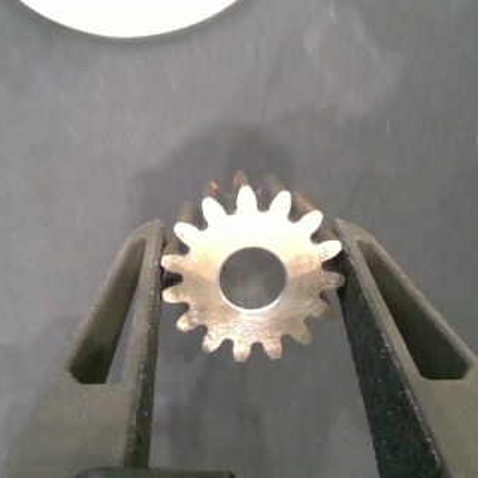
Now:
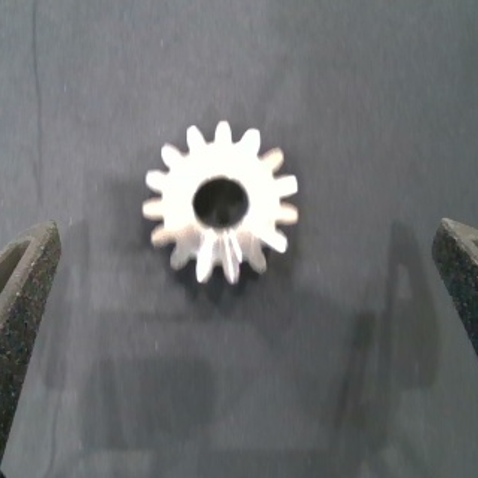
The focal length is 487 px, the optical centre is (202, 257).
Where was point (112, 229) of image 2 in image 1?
out of view
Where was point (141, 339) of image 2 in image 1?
[470, 130]
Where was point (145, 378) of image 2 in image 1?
[457, 167]
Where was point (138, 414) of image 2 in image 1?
[436, 198]
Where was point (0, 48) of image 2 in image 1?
out of view
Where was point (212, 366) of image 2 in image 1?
out of view
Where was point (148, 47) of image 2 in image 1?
out of view
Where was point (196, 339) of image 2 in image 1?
out of view
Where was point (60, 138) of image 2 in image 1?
out of view
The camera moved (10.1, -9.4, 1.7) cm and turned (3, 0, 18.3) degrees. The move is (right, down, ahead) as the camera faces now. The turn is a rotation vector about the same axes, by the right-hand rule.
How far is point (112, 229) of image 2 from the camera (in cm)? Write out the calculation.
Same point in image 1: out of view, so can't triangulate
Estimated depth ≈ 15.8 cm
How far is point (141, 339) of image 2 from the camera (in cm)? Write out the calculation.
Same point in image 1: (470, 130)
Lens distortion: small
Without the rotation = (470, 130) rotated by (-3, 0, -18.3) degrees = (417, 80)
Parallax in x = 417 − 141 = 276 px
Pixels from centre = 417 − 202 = 215 px
Depth = (focal length × move right − pixels from centre × move ahead) ÷ parallax = (487 × 10.1 − 215 × 1.7) ÷ 276 = (4918.7 − 365.5) ÷ 276 = 4553.2 ÷ 276 = 16.5 cm
